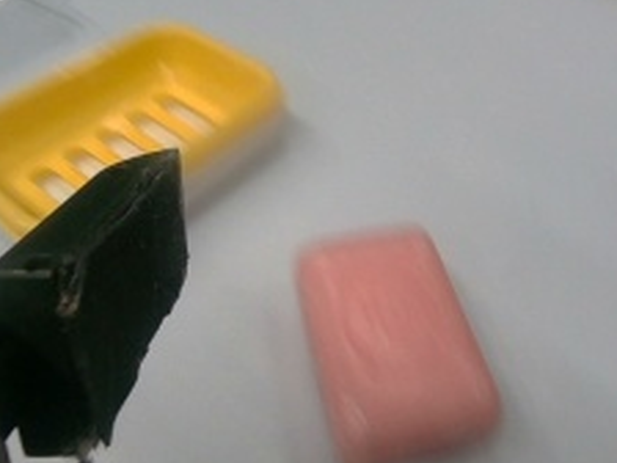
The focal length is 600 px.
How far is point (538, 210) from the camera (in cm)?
27.5
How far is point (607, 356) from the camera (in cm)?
22.3
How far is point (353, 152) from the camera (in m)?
0.297
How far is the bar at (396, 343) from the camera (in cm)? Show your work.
Actual size ≈ 5.2 cm
Opposite edges: (316, 368), (469, 322)
Apparent size = √((469 − 316)² + (368 − 322)²) = 160 px
Depth = focal length × actual size / apparent size = 600 × 5.2 / 160 = 19.5 cm
